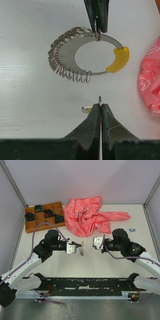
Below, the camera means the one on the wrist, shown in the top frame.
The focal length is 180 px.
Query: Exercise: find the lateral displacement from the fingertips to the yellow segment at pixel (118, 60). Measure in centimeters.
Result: Right by 2.0cm.
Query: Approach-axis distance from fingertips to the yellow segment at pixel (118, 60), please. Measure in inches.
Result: 3.0in.
